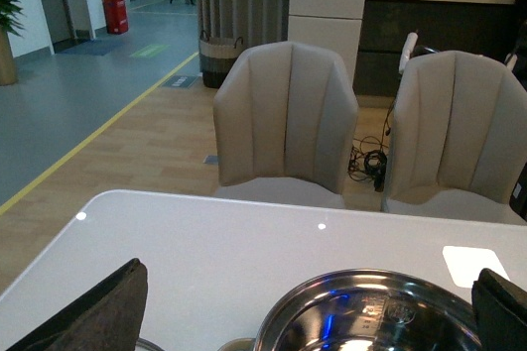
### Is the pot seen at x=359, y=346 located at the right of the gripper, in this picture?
yes

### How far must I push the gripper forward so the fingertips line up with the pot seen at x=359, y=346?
Looks like 0.199 m.

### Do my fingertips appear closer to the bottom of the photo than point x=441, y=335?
No.

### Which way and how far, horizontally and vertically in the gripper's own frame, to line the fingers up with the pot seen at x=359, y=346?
Go 0.083 m to the right and 0.275 m down.

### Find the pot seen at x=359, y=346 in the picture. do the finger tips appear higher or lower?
In the picture, the finger tips appear higher than the pot seen at x=359, y=346.

